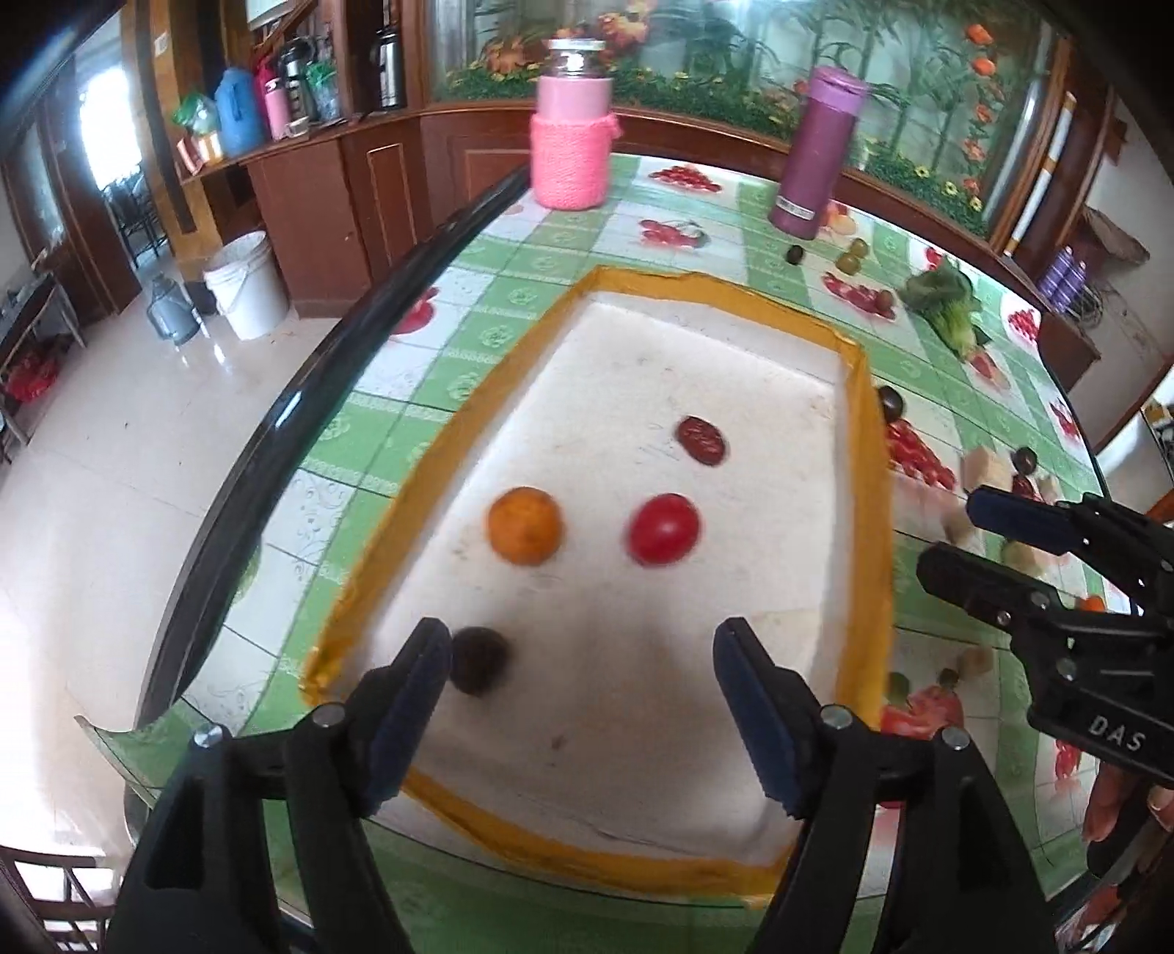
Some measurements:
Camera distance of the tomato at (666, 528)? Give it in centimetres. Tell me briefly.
The tomato at (666, 528) is at a depth of 18 cm.
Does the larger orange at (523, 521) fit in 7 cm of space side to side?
yes
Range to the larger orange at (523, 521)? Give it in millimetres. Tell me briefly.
Relative to the camera, the larger orange at (523, 521) sits at a depth of 174 mm.
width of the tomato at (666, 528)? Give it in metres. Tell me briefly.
In reality, the tomato at (666, 528) is 0.03 m wide.
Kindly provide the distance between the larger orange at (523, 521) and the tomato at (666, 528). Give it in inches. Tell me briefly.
The 3D distance between the larger orange at (523, 521) and the tomato at (666, 528) comes to 2 in.
